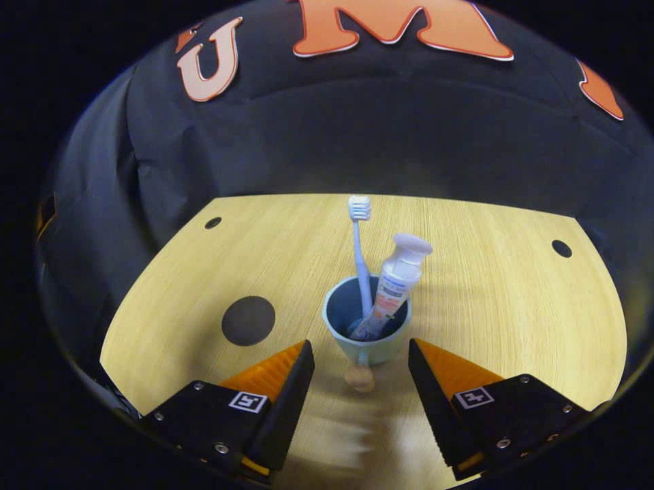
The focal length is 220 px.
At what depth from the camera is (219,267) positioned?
417mm

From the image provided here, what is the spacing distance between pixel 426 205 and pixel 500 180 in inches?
7.04

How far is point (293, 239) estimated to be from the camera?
43.2cm

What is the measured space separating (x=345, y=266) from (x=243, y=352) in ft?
0.717

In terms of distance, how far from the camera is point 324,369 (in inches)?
8.68

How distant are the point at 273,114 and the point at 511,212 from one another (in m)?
0.585

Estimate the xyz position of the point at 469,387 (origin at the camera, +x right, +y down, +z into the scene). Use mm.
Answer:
(66, 79, 66)

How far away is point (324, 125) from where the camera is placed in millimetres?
375

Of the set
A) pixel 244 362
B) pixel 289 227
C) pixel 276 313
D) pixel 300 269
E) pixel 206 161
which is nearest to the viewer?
pixel 244 362

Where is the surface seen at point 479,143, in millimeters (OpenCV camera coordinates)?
(262, -212, 278)

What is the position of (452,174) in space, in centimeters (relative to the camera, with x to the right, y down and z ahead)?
(24.2, -16.1, 35.7)

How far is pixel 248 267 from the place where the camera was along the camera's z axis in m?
0.396

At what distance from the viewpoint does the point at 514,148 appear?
243 millimetres

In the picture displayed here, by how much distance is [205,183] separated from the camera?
26.63 inches

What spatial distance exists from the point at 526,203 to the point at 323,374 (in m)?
0.528

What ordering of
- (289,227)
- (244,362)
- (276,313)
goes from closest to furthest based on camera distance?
(244,362) → (276,313) → (289,227)

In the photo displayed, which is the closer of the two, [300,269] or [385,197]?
[300,269]

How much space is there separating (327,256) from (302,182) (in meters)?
0.256

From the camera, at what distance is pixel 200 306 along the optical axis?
33.7 centimetres

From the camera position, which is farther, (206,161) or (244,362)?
(206,161)

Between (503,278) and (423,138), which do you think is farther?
(423,138)

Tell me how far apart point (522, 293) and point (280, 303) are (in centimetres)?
37.0

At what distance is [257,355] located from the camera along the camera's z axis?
24.5cm
